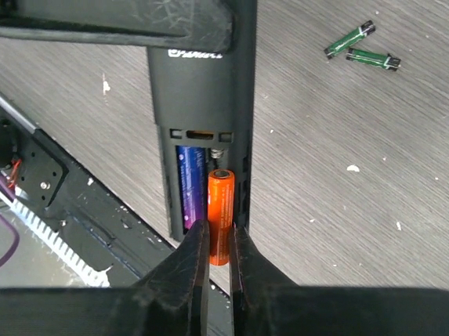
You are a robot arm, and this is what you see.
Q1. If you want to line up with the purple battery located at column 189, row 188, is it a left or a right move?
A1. To line up with the purple battery located at column 189, row 188, the gripper must shift left.

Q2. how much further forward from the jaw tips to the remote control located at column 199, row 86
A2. The fingertips would draw even with the remote control located at column 199, row 86 after a forward move of 2.3 cm.

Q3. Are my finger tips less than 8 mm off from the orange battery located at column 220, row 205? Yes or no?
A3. No.

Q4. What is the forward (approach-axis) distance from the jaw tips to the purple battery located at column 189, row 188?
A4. The axial distance from the jaws to the purple battery located at column 189, row 188 is 1.0 cm.

